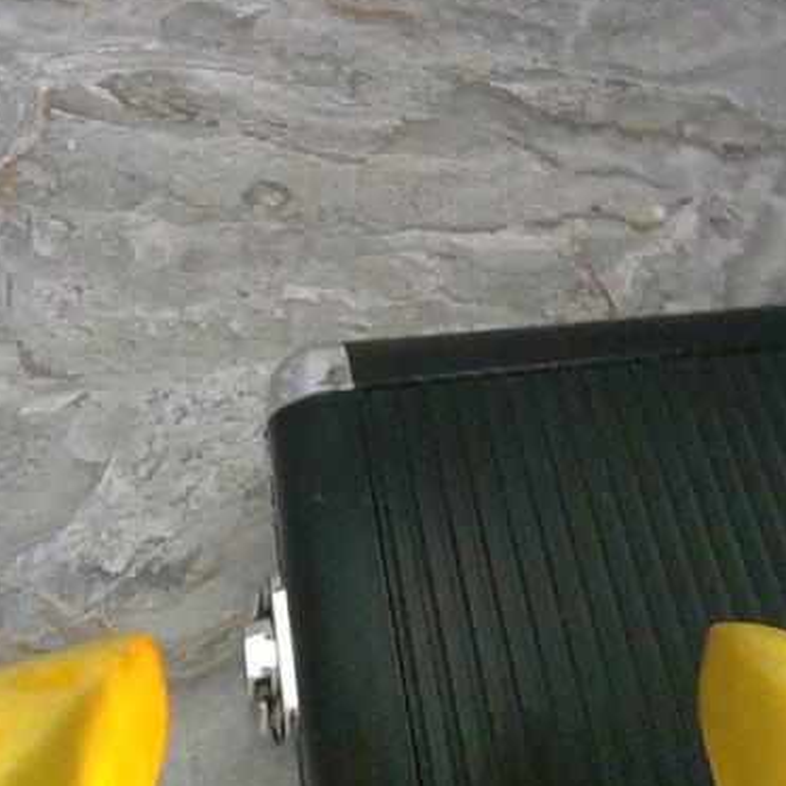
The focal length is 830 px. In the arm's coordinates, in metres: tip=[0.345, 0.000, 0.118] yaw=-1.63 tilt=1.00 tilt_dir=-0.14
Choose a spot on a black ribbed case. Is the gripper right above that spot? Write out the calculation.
Black ribbed case: at (698, 527)
Spot straight below the gripper: (406, 716)
Gap right in the picture ≈ 0.050 m
Gap up in the picture ≈ 0.030 m
Picture right, in the arm's axes = (cos(yaw), sin(yaw)) = (cos(-1.63), sin(-1.63)) = (-0.059, -0.998)
Picture up, in the arm's axes = (-sin(yaw), cos(yaw)) = (0.998, -0.059)
Move = gap right × picture right + gap up × picture up = 0.050 × (-0.059, -0.998) + 0.030 × (0.998, -0.059) = (0.027, -0.052) m
Goal = tip + move = (0.345, 0.000) + (0.027, -0.052) = (0.372, -0.052) m
Length of the move = √(0.027² + (-0.052)²) = 0.059 m
Lined up (within 0.02 m)? 0.059 ≥ 0.02, so no
